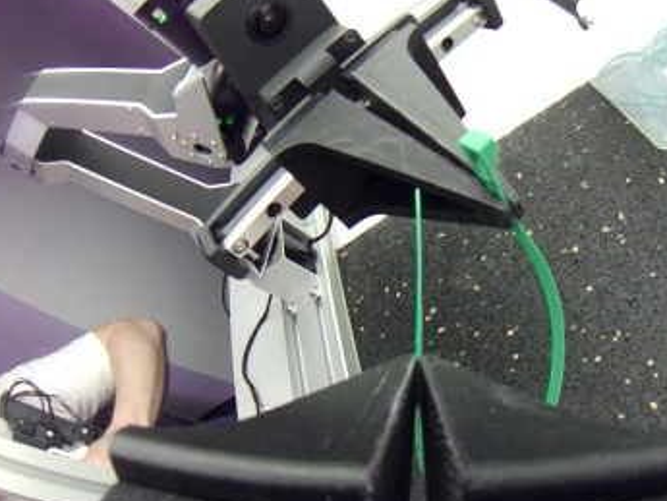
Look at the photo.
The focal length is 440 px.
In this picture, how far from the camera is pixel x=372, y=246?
19.9 inches.

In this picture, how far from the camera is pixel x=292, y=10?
6.0 inches.

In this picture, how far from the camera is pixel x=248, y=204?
6.9 inches.

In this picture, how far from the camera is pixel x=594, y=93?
14.8 inches.

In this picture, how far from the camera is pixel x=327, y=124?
5.5 inches.

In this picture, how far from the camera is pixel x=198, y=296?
70.6 inches.

